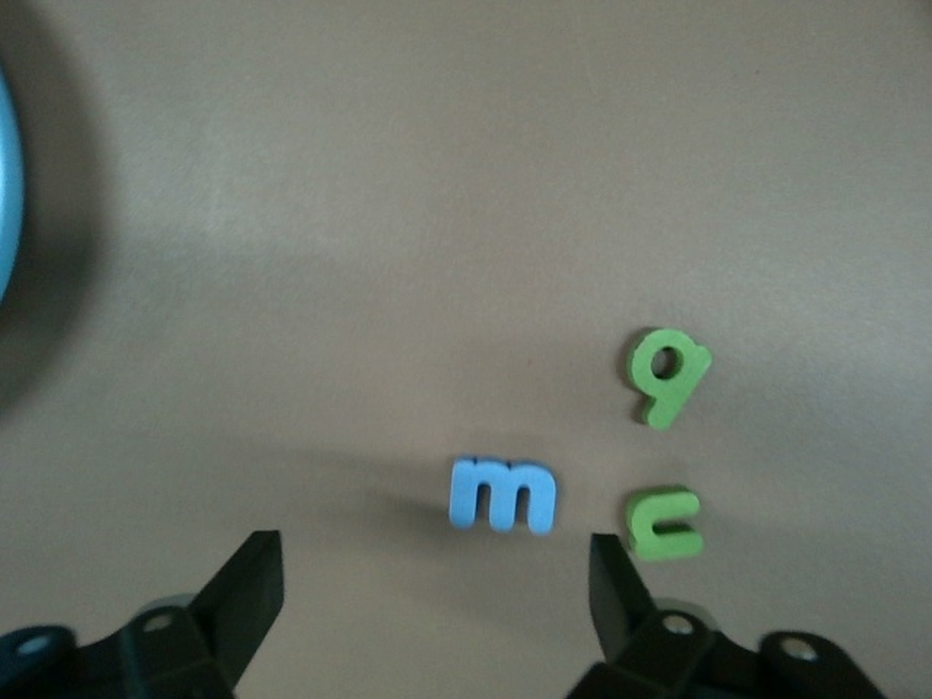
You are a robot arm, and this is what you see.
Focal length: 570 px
How far should I advance the hand so its fingertips are level with the blue plate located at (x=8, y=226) (mm)? Digits only.
Answer:
16
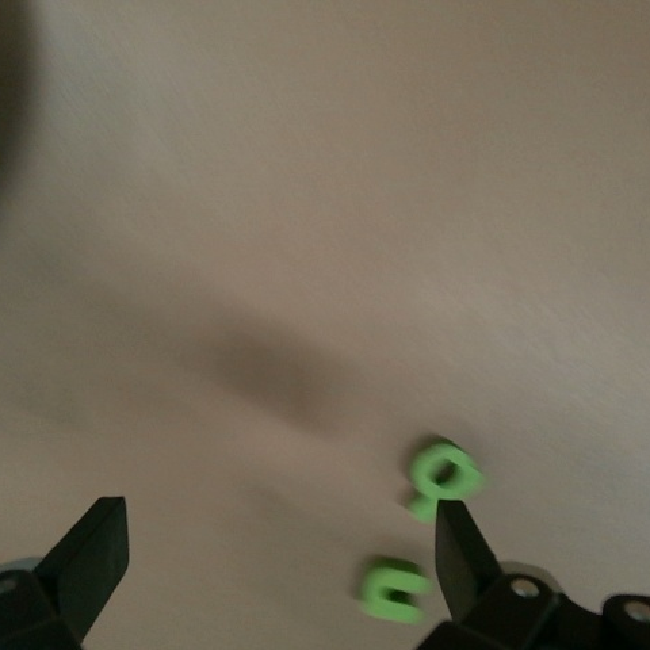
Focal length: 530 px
How far should I advance the hand so its fingertips are level with the green letter located at (x=393, y=581) (mm)? Digits only.
Answer:
49
